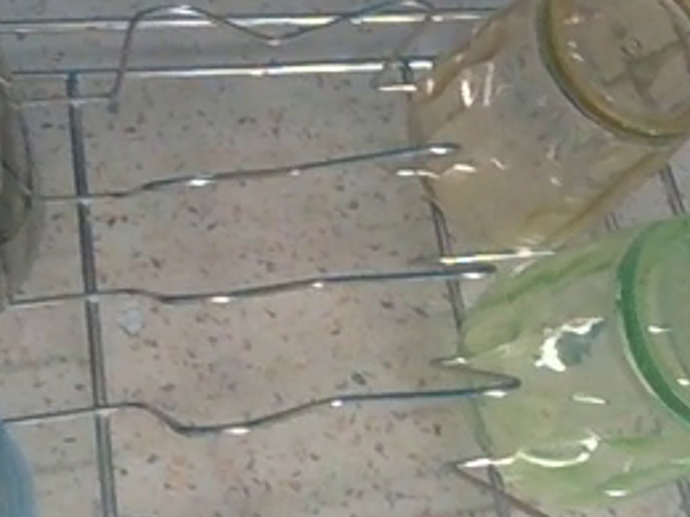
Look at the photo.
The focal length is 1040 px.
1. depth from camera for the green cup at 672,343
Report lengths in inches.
9.7in
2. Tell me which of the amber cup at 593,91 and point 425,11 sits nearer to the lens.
the amber cup at 593,91
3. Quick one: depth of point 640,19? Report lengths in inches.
10.6in
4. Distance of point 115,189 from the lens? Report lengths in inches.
12.9in
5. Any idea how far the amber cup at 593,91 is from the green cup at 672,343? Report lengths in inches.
2.5in
